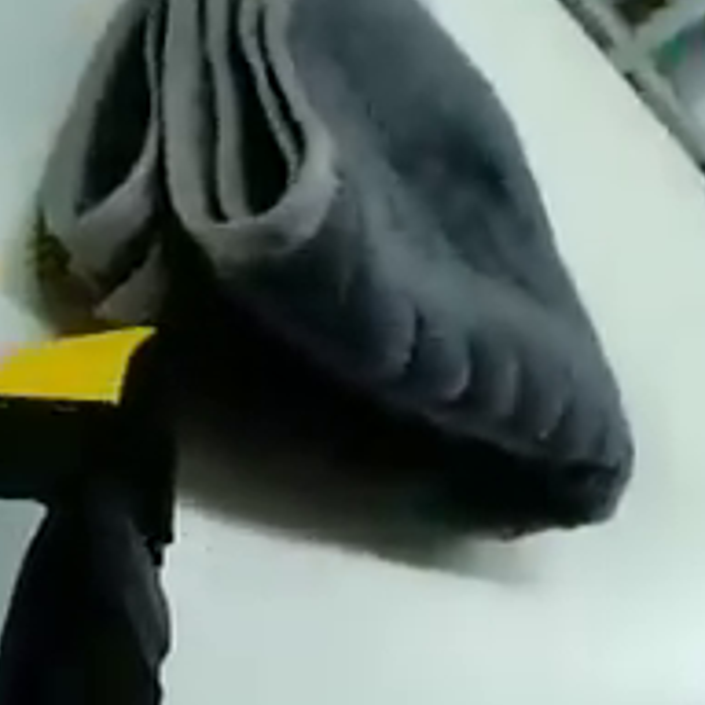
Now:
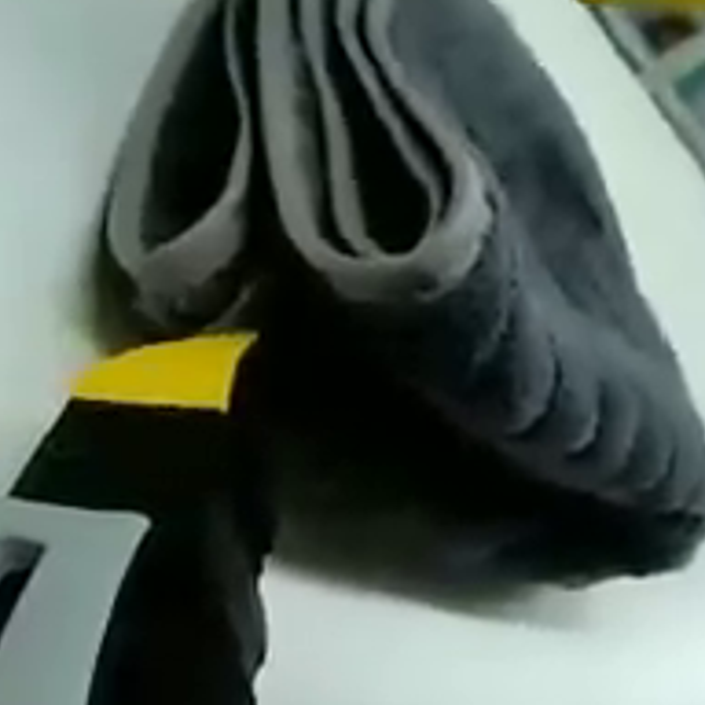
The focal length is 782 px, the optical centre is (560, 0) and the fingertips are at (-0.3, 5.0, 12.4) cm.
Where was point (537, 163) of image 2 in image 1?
[444, 138]
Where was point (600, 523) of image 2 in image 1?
[514, 474]
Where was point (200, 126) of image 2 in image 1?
[123, 117]
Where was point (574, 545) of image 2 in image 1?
[488, 496]
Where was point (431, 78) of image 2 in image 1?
[329, 65]
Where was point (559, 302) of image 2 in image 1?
[449, 264]
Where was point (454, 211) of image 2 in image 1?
[304, 178]
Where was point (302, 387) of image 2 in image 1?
[212, 350]
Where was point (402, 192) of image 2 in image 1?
[273, 164]
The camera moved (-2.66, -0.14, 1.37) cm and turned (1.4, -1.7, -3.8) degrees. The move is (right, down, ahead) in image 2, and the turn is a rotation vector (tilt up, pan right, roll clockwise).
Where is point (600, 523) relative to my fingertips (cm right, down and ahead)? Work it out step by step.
Same point in image 1: (514, 474)
Lens distortion: too large to triangulate
Depth by eye ≈ 15.6 cm
Right of the camera ≈ 0.9 cm
Down from the camera ≈ 12.5 cm
Offset = (right, down, depth) − fingertips = (0.9, 12.5, 15.6) − (-0.3, 5.0, 12.4) = (1.2, 7.5, 3.2) cm
Between the fingers? no
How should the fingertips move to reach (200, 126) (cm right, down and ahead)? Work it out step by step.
Same point in image 1: (123, 117)
Lens distortion: too large to triangulate
Depth by eye ≈ 17.0 cm
Right of the camera ≈ -8.6 cm
Down from the camera ≈ 3.0 cm
Offset = (right, down, depth) − fingertips = (-8.6, 3.0, 17.0) − (-0.3, 5.0, 12.4) = (-8.3, -2.0, 4.6) cm
Between the fingers? no
